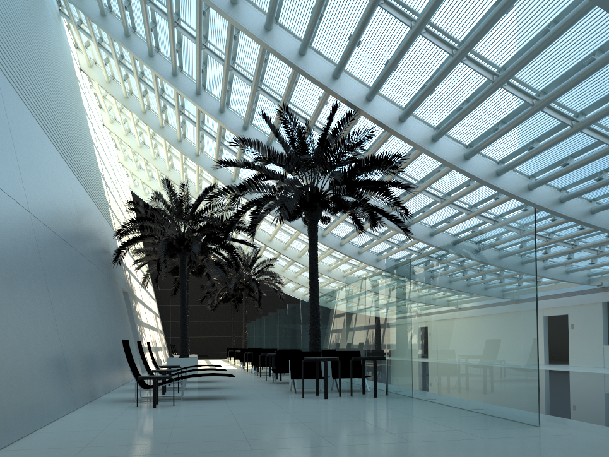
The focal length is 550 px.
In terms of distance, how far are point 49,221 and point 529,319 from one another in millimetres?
8529

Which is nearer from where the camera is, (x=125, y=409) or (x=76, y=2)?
(x=125, y=409)

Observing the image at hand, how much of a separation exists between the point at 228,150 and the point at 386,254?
819cm

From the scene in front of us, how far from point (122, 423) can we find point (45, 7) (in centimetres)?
1584

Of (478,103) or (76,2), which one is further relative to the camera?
(76,2)

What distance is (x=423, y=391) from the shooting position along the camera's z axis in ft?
31.3

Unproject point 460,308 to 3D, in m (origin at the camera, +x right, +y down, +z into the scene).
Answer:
(2.42, 1.24, 8.44)

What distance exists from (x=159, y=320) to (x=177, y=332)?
2.76m

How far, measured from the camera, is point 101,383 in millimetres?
11360

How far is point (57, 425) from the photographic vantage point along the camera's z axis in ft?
22.5

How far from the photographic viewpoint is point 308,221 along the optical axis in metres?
13.9

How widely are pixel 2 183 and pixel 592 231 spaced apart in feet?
49.1

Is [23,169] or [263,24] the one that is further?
[263,24]

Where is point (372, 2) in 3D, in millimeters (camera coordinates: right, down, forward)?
(1288, -4176, 11319)

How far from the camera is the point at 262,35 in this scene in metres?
14.0

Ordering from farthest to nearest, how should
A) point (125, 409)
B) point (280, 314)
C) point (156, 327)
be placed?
point (156, 327) → point (280, 314) → point (125, 409)

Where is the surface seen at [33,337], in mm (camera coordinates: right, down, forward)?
(-3697, 1474, 7395)

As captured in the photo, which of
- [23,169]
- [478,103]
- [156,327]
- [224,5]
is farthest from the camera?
[156,327]

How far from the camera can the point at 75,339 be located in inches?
392

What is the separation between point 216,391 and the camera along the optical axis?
11999 millimetres

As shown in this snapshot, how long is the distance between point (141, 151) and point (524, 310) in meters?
27.7

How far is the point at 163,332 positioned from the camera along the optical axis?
40465mm

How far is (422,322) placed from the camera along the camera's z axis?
32.2 feet
